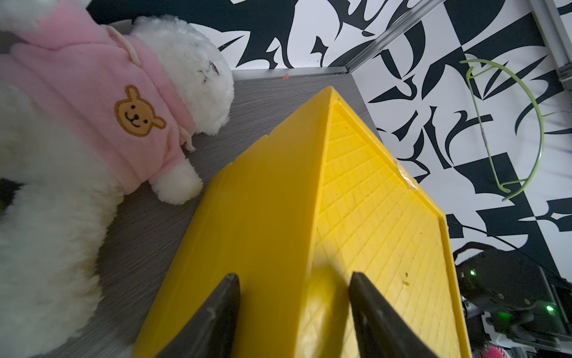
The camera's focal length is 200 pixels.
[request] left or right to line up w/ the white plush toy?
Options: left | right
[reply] left
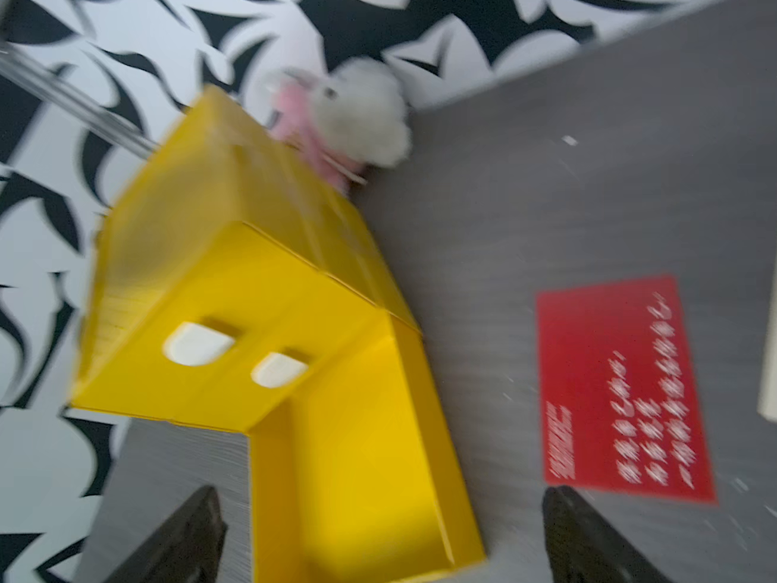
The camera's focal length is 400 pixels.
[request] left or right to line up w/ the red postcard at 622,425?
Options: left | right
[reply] right
